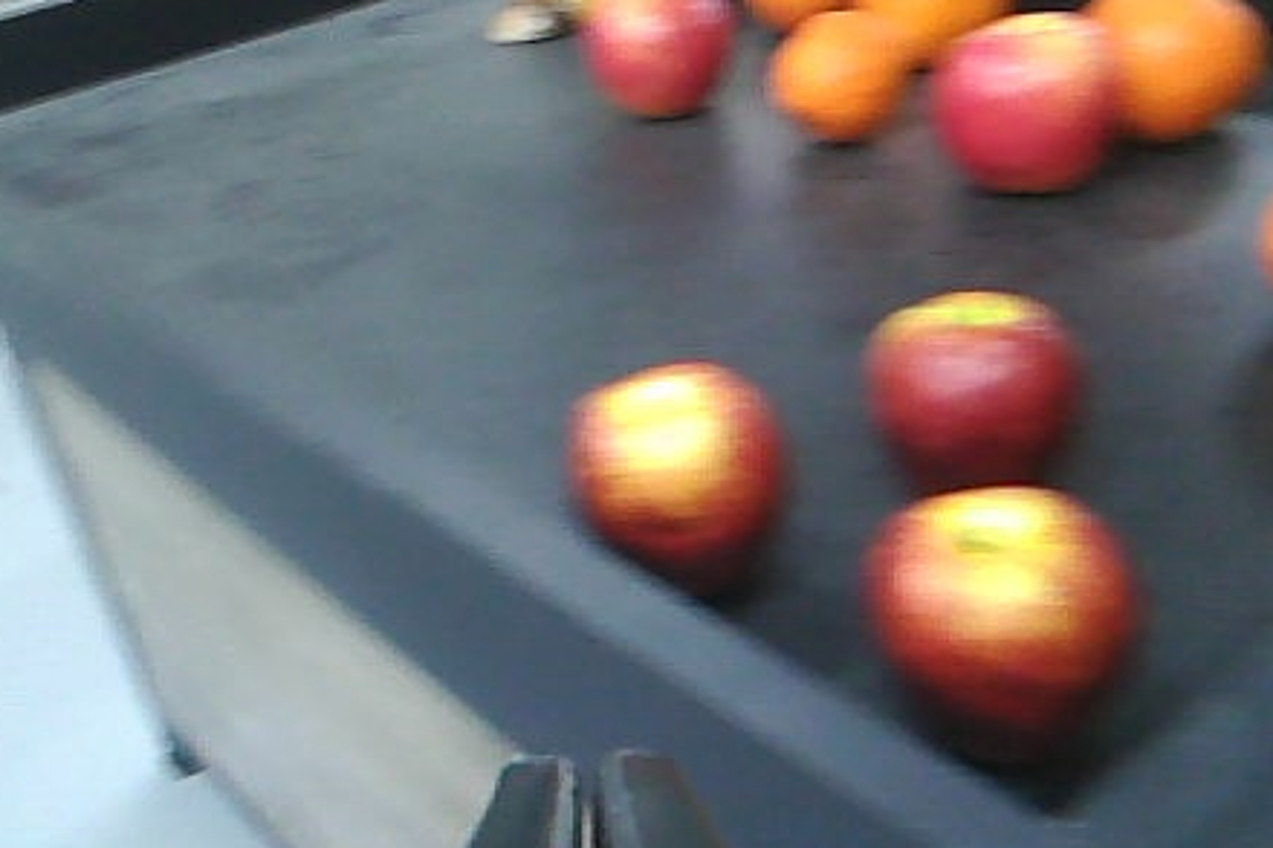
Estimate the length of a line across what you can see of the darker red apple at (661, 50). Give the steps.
Actual size ≈ 10.1 cm
Opposite edges: (582, 50), (730, 50)
Apparent size = 730 - 582 = 148 px
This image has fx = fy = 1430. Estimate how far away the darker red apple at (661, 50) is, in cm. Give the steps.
Distance = focal length × actual size / apparent size = 1430 × 10.1 / 148 = 97.6 cm
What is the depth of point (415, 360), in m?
0.736
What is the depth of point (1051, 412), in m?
0.518
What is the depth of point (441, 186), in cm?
94.6
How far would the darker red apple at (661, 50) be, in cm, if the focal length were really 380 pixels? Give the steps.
Distance = focal length × actual size / apparent size = 380 × 10.1 / 148 = 25.9 cm
